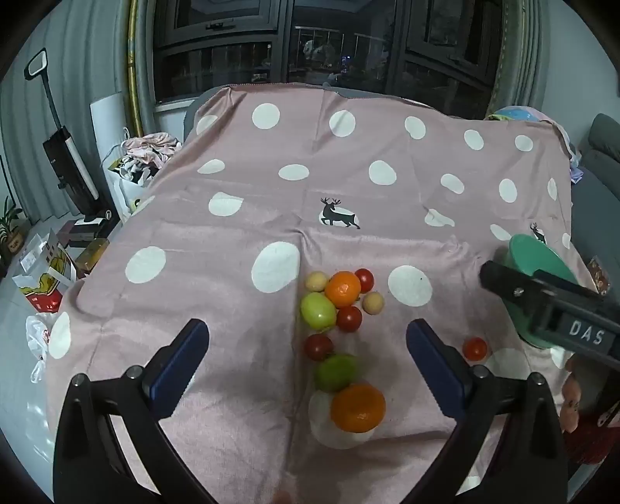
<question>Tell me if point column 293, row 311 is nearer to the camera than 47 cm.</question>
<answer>yes</answer>
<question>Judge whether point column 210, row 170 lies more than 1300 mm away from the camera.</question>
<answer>no</answer>
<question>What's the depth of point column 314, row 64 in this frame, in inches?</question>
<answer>36.6 in</answer>
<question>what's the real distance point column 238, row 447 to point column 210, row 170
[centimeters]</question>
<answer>56.4 cm</answer>
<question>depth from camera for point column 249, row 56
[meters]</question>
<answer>0.821 m</answer>
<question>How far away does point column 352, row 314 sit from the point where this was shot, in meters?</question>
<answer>0.239 m</answer>
